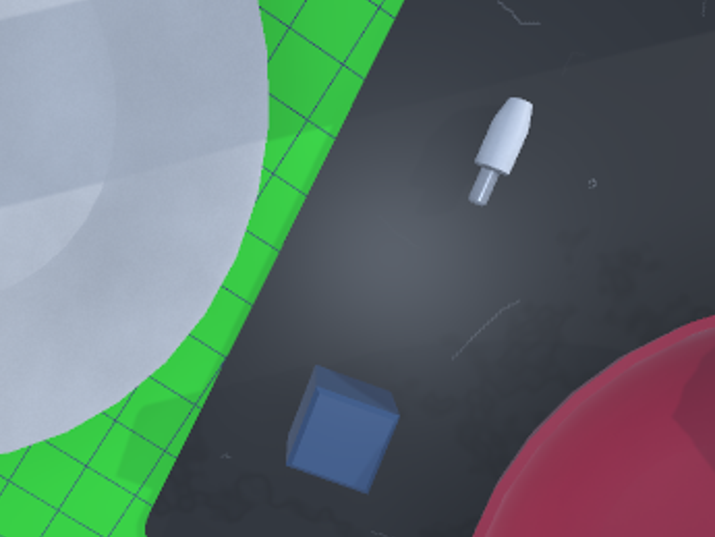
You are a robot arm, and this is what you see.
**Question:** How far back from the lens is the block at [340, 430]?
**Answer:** 19.1 centimeters.

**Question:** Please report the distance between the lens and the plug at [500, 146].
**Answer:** 19.9 centimeters.

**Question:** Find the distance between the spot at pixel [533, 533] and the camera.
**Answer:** 21.5 centimeters.

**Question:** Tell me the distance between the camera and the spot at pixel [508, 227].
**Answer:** 21.3 centimeters.

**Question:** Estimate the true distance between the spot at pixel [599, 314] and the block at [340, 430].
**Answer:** 9.0 centimeters.

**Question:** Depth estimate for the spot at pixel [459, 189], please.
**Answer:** 21.0 centimeters.

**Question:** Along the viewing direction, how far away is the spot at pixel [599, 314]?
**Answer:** 21.8 centimeters.

